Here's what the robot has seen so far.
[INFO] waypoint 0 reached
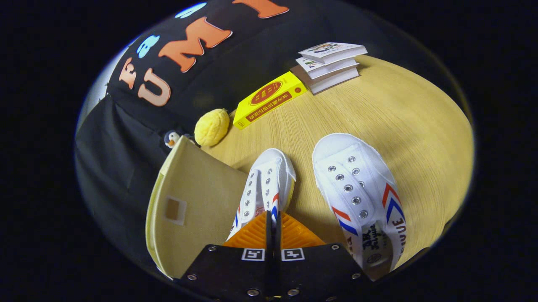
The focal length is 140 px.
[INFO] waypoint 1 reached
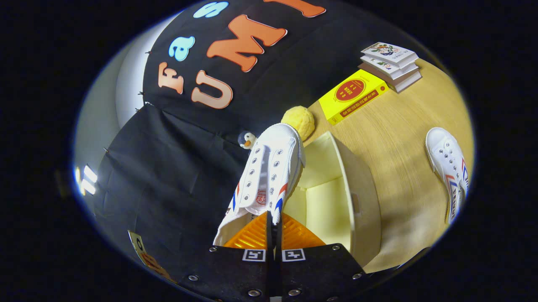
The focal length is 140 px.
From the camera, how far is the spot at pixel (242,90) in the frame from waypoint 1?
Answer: about 29.7 inches
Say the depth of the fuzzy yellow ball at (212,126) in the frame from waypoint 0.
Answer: about 19.7 inches
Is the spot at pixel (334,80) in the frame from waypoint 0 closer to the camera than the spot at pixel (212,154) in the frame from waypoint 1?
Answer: yes
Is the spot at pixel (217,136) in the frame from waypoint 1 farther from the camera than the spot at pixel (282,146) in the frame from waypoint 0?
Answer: yes
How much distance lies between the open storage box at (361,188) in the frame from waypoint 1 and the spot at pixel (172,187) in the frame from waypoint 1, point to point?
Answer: about 44.2 inches
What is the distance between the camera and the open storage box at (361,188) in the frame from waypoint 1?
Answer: about 6.7 inches
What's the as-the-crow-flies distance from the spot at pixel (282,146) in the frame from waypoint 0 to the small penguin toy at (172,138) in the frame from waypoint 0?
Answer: about 25.6 inches
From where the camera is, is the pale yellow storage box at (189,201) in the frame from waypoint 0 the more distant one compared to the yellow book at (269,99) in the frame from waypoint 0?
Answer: no
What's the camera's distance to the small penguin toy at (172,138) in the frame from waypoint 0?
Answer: about 23.5 inches
